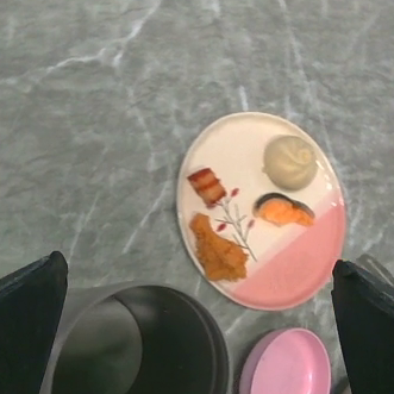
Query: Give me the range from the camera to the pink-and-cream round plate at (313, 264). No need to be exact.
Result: about 20 inches
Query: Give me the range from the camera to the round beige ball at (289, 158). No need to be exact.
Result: about 19 inches
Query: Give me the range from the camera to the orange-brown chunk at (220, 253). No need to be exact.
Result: about 16 inches
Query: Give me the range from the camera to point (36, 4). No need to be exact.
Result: about 17 inches
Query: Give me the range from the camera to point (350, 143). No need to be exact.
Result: about 23 inches
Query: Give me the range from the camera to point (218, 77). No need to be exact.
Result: about 20 inches
